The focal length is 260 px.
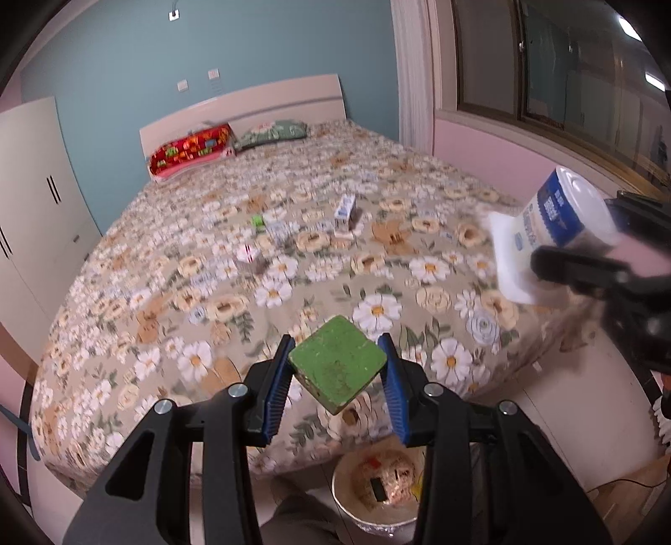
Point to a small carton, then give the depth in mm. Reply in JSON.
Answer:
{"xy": [346, 212], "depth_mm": 637}

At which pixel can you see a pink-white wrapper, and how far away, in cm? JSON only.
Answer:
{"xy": [248, 253], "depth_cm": 54.5}

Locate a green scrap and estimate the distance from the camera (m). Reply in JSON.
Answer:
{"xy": [257, 221], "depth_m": 0.713}

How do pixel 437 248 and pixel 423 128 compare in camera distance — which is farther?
pixel 423 128

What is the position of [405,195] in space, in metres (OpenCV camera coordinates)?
(0.211, -0.266, 0.765)

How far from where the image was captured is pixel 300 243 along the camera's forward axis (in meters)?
0.63

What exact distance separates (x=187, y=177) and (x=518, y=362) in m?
1.91

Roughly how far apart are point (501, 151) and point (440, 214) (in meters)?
1.15

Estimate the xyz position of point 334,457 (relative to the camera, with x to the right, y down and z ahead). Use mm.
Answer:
(-7, 295, 353)

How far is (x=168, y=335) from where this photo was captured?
1.439ft

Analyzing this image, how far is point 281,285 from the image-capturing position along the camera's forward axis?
1.723 feet

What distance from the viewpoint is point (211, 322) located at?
1.492ft

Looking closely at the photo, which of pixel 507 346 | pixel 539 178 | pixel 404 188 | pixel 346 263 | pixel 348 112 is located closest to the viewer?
pixel 507 346

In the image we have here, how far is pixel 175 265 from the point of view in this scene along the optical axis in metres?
0.63

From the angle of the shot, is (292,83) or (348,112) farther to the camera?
(348,112)

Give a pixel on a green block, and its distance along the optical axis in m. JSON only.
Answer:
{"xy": [338, 363], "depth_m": 0.096}

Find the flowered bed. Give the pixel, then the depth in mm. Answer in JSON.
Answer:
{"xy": [210, 294], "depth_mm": 522}

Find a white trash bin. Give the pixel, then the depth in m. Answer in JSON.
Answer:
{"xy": [380, 486], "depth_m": 0.585}

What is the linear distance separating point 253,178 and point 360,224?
2.297 feet

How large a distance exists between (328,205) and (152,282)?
1.881ft

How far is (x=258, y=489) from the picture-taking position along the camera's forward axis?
590mm

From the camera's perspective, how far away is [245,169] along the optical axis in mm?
1232

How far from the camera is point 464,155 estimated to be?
1591mm
